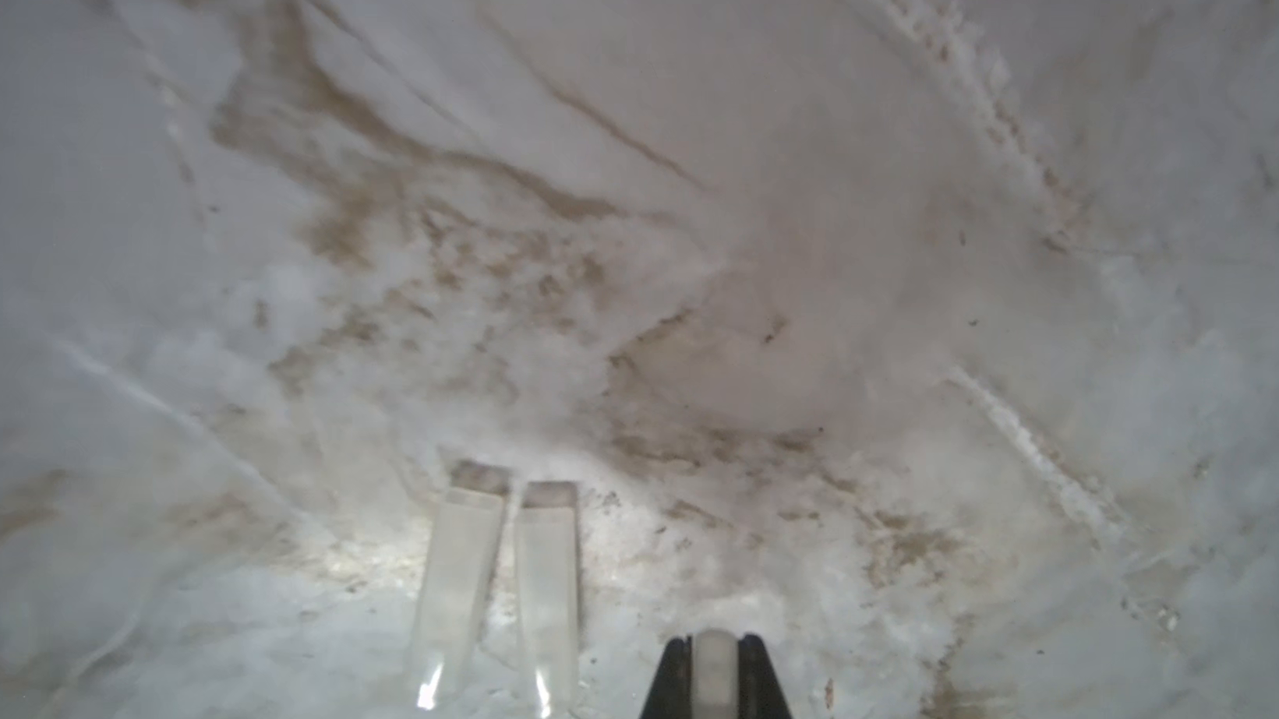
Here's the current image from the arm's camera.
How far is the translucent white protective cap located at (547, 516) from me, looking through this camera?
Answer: 10.6 centimetres.
